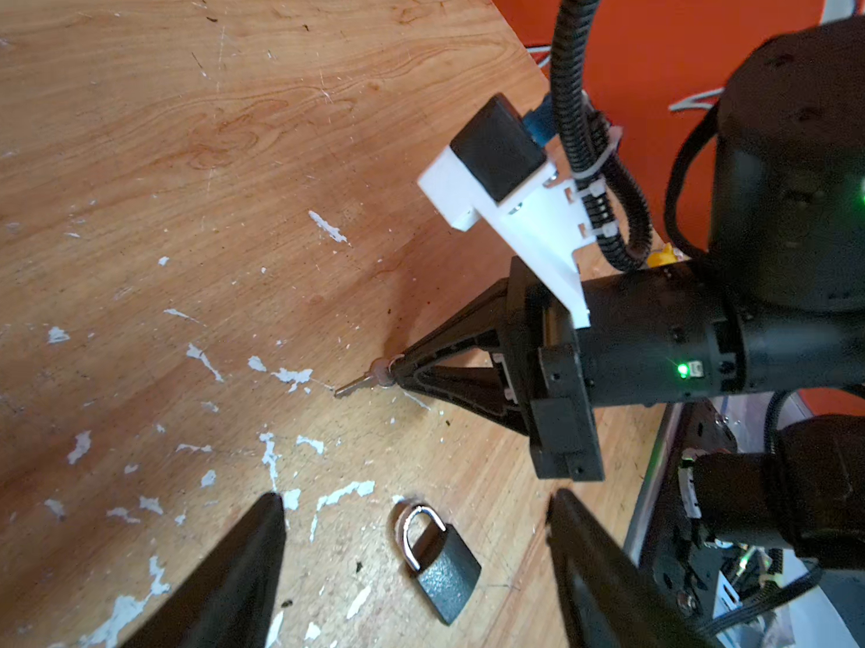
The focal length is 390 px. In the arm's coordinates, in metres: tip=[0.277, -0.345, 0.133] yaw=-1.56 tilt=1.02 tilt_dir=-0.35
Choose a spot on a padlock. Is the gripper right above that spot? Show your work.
Padlock: pixel (445, 568)
Where the gripper would land: (287, 505)
Gap right in the picture ~ 0.082 m
Gap up in the picture ~ -0.029 m
Picture right, in the arm's axes = (cos(yaw), sin(yaw)) = (cos(-1.56), sin(-1.56)) = (0.011, -1.000)
Picture up, in the arm's axes = (-sin(yaw), cos(yaw)) = (1.000, 0.011)
Move = gap right * picture right + gap up * picture up = 0.082 * (0.011, -1.000) + (-0.029) * (1.000, 0.011) = (-0.028, -0.082) m
Goal = tip + move = (0.277, -0.345) + (-0.028, -0.082) = (0.249, -0.427) m
Distance to move = sqrt((-0.028)**2 + (-0.082)**2) = 0.087 m
Lined up (within 0.02 m)? 0.087 >= 0.02, so no
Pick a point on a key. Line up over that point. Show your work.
Key: pixel (375, 376)
Where the gripper would land: (287, 505)
Gap right in the picture ~ 0.043 m
Gap up in the picture ~ 0.063 m
Picture right, in the arm's axes = (cos(yaw), sin(yaw)) = (cos(-1.56), sin(-1.56)) = (0.011, -1.000)
Picture up, in the arm's axes = (-sin(yaw), cos(yaw)) = (1.000, 0.011)
Move = gap right * picture right + gap up * picture up = 0.043 * (0.011, -1.000) + 0.063 * (1.000, 0.011) = (0.063, -0.042) m
Goal = tip + move = (0.277, -0.345) + (0.063, -0.042) = (0.340, -0.387) m
Distance to move = sqrt(0.063**2 + (-0.042)**2) = 0.076 m
Already lined up (within 0.02 m)? 0.076 >= 0.02, so no
